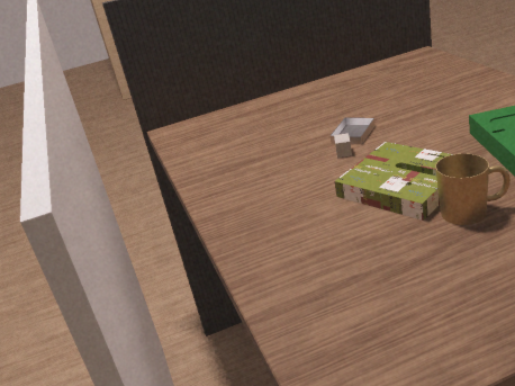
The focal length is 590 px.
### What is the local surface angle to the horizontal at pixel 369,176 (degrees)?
0

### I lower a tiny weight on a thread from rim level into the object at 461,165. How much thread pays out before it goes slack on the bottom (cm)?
8.4

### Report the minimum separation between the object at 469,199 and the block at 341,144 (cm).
26.3

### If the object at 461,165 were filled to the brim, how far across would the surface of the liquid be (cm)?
7.7

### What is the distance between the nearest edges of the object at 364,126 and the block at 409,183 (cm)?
8.0

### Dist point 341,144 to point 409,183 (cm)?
21.7

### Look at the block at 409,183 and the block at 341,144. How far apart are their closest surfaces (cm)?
6.5

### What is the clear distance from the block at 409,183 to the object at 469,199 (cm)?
0.8

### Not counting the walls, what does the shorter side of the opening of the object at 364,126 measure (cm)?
6.5

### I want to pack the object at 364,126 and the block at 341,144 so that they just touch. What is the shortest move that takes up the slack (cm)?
1.6

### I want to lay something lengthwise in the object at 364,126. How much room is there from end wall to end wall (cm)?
9.0

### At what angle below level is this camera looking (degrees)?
29

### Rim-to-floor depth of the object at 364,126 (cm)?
1.7

